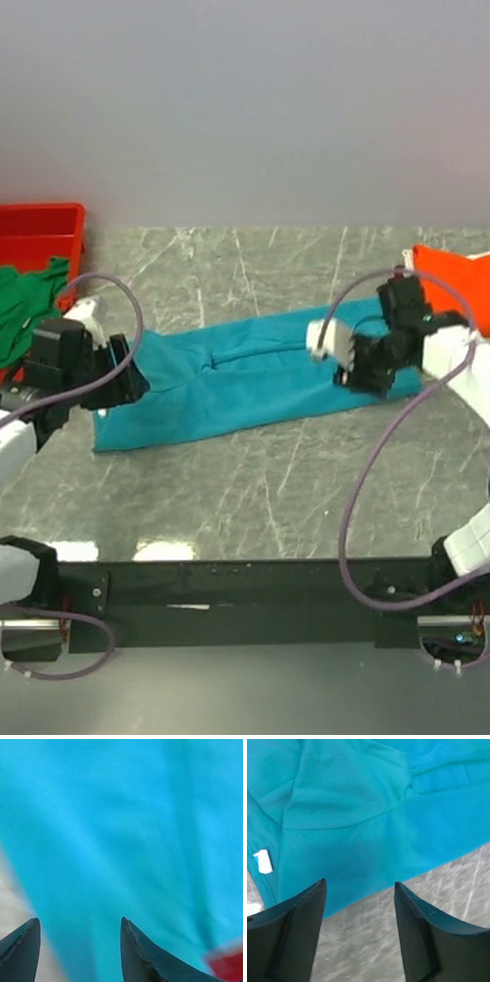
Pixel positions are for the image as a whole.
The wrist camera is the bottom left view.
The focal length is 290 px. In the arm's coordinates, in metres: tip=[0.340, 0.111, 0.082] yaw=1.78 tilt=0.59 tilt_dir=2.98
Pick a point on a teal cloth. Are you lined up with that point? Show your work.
Teal cloth: at (142, 826)
Where the gripper would land: (60, 885)
Gap right in the picture: about 0.062 m
Gap up in the picture: about 0.041 m
Picture right, in the arm's axes = (cos(yaw), sin(yaw)) = (cos(1.78), sin(1.78)) = (-0.208, 0.978)
Picture up, in the arm's axes = (-sin(yaw), cos(yaw)) = (-0.978, -0.208)
Move = gap right * picture right + gap up * picture up = 0.062 * (-0.208, 0.978) + 0.041 * (-0.978, -0.208) = (-0.053, 0.052) m
New position = tip + move = (0.340, 0.111) + (-0.053, 0.052) = (0.287, 0.163) m
Distance to move = sqrt((-0.053)^2 + 0.052^2) = 0.074 m
Lined up (within 0.02 m)? 0.074 >= 0.02, so no
